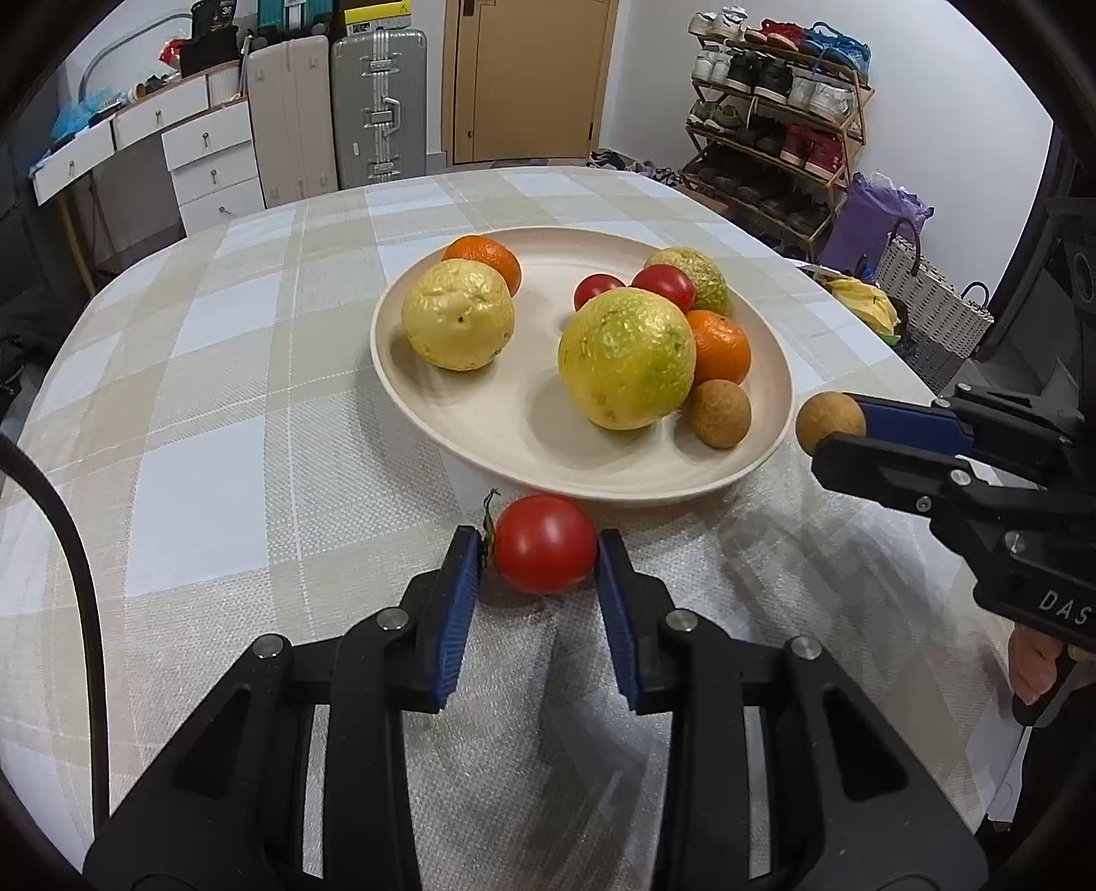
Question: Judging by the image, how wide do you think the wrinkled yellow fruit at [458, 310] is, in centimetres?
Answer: ~4.5 cm

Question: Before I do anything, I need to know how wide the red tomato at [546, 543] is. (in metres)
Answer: ~0.028 m

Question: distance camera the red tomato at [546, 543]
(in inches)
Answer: ~4.2 in

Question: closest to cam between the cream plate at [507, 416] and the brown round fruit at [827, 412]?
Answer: the brown round fruit

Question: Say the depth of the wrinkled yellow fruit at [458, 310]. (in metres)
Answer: ~0.149 m

